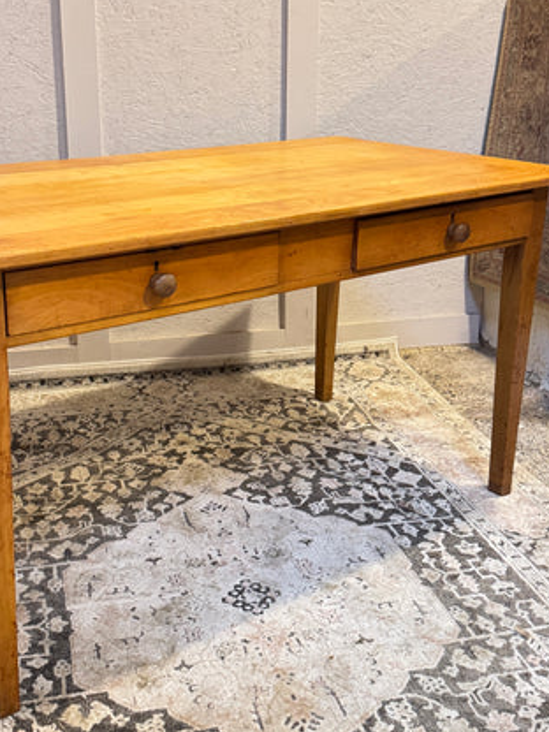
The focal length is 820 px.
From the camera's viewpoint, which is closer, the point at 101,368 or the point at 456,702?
the point at 456,702

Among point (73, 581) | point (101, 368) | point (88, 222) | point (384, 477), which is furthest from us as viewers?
point (101, 368)

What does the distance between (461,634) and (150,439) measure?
1.03 meters

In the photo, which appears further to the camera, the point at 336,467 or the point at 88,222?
the point at 336,467

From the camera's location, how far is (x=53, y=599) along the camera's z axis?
1698 mm

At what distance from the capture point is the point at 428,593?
1763 millimetres

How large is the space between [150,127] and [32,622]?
61.9 inches

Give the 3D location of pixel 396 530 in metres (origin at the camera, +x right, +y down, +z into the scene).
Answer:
(0.28, 0.37, 1.96)

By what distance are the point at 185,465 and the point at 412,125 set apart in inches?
57.1

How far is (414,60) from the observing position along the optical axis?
9.05 ft

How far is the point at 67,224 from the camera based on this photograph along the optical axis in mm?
1289

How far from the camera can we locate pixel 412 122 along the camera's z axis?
9.28 ft

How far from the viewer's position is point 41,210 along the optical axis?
4.56 feet

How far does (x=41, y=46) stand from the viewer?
7.80 ft

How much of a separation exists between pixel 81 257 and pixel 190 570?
855mm

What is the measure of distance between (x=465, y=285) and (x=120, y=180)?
176 centimetres

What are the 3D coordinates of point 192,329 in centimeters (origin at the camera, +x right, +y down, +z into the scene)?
(-28, -13, 284)

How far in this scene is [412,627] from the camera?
1667 mm

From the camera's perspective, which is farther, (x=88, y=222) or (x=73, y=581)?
(x=73, y=581)

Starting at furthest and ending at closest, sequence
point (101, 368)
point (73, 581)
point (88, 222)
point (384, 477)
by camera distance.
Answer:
1. point (101, 368)
2. point (384, 477)
3. point (73, 581)
4. point (88, 222)

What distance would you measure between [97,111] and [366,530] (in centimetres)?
148

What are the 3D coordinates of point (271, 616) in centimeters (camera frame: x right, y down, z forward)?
(-1, 48, 168)

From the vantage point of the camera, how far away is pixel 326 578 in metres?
1.80
